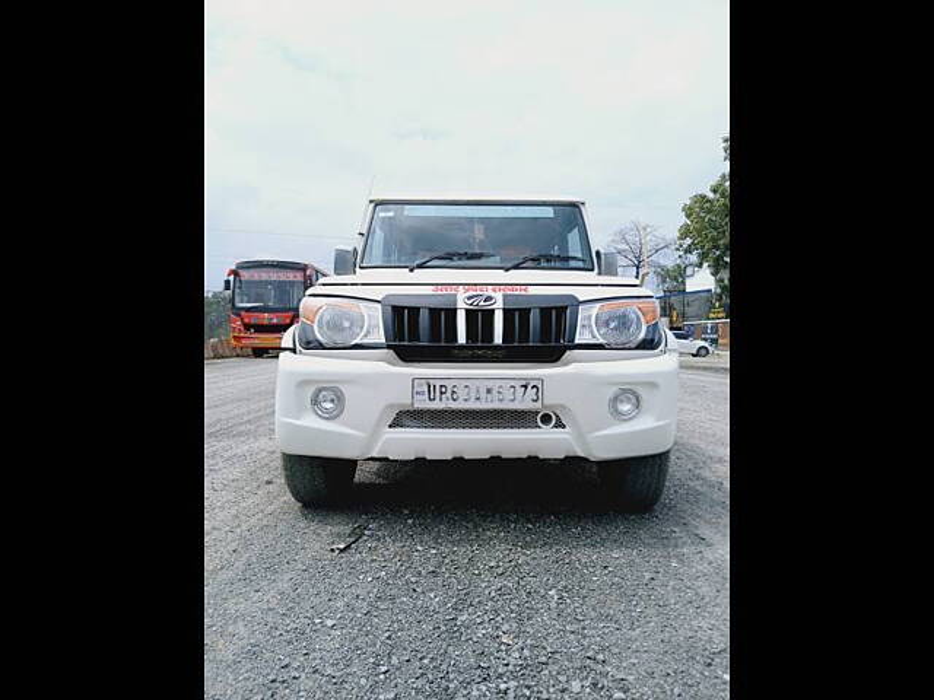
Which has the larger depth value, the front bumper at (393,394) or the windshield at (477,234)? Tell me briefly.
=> Probably the windshield.
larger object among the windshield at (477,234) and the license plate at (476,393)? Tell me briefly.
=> The windshield is larger.
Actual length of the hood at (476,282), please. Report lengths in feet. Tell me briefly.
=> 4.8 feet or so.
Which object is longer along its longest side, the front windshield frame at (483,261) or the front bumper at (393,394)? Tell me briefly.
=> The front bumper, I'd say.
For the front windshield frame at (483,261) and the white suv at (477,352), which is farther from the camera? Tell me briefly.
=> That would be the front windshield frame.
